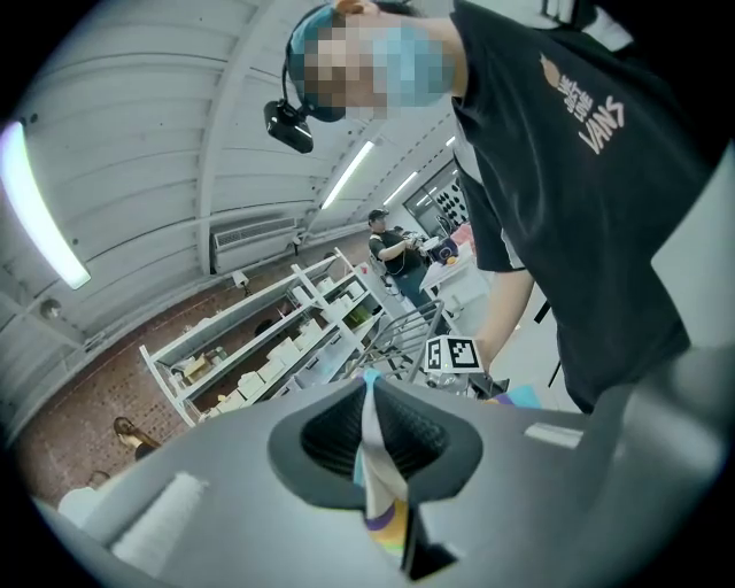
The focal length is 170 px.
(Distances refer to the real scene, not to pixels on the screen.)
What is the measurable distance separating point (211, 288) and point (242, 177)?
1549 millimetres

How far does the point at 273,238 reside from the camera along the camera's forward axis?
2.371m

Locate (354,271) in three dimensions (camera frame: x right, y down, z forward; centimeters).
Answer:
(-20.2, -40.0, 304.7)

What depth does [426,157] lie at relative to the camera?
3.962m

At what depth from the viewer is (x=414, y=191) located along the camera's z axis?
5.596 meters

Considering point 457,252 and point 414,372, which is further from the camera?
point 457,252

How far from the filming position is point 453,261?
1582 millimetres

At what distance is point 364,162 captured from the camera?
2.709 m

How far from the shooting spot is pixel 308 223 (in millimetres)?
3106

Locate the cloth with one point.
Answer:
(376, 469)

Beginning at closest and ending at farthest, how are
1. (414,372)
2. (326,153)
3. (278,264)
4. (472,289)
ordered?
(414,372) < (326,153) < (472,289) < (278,264)

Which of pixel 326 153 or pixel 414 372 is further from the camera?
pixel 326 153

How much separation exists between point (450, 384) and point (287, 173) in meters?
2.592

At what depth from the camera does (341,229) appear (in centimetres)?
389.7

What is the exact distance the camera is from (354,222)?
4.812m

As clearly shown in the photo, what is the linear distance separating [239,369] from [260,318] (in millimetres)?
756

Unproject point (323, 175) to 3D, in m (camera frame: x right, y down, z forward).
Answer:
(-0.656, -1.849, 2.341)

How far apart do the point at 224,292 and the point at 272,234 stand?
1.094 metres
